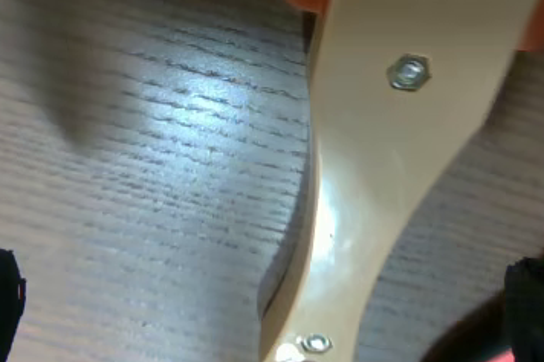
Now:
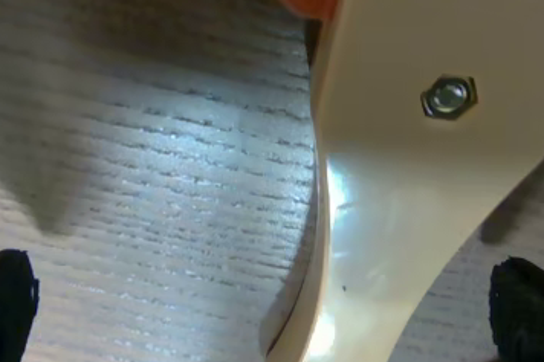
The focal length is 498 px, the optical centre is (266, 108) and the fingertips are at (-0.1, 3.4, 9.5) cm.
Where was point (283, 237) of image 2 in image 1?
[280, 203]
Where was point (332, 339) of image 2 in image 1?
[316, 296]
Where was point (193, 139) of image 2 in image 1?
[210, 114]
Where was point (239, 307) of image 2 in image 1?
[240, 269]
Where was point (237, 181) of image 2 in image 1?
[244, 151]
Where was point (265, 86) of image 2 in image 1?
[270, 69]
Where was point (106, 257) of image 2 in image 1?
[129, 220]
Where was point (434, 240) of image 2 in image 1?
[397, 205]
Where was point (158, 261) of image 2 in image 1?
[174, 225]
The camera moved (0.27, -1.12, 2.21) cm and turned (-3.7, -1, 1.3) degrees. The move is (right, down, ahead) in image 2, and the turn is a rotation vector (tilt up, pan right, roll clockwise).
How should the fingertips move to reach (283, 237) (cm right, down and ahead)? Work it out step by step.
Match in image 1: (280, 203)
Lens distortion: small
With the camera's turn undone = (280, 203) rotated by (3.7, 1, -1.3) degrees = (290, 170)
Parallax in y = 170 - 237 = -67 px
Pixels from centre = 170 - 108 = 62 px
Depth = (focal length · move down - pixels from centre · move ahead) / parallax = (498 · (-1.12) - 62 · 2.21) / (-67) = (-557.76 - 137.02) / (-67) = -694.78 / (-67) = 10.4 cm
Right of the camera = (x - centre x) · depth / focal length = (283 - 266) · 10.4 / 498 = 0.4 cm
Down from the camera = (y - centre y) · depth / focal length = (237 - 108) · 10.4 / 498 = 2.7 cm
From the fingertips = (right, down, depth) - fingertips = (0.4, 2.7, 10.4) - (-0.1, 3.4, 9.5) = (0.5, -0.7, 0.9) cm
Would the fingertips close on that exact spot? maybe
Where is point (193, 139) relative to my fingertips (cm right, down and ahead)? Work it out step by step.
Match in image 1: (210, 114)
Lens distortion: small
With the camera's turn undone = (210, 114) rotated by (3.7, 1, -1.3) degrees = (219, 83)
Parallax in y = 83 - 139 = -56 px
Pixels from centre = 83 - 108 = -25 px
Depth = (focal length · move down - pixels from centre · move ahead) / parallax = (498 · (-1.12) - (-25) · 2.21) / (-56) = (-557.76 - (-55.25)) / (-56) = -502.51 / (-56) = 9.0 cm
Right of the camera = (x - centre x) · depth / focal length = (193 - 266) · 9.0 / 498 = -1.3 cm
Down from the camera = (y - centre y) · depth / focal length = (139 - 108) · 9.0 / 498 = 0.6 cm
From the fingertips = (right, down, depth) - fingertips = (-1.3, 0.6, 9.0) - (-0.1, 3.4, 9.5) = (-1.2, -2.8, -0.5) cm
Would the fingertips close on that exact spot? no
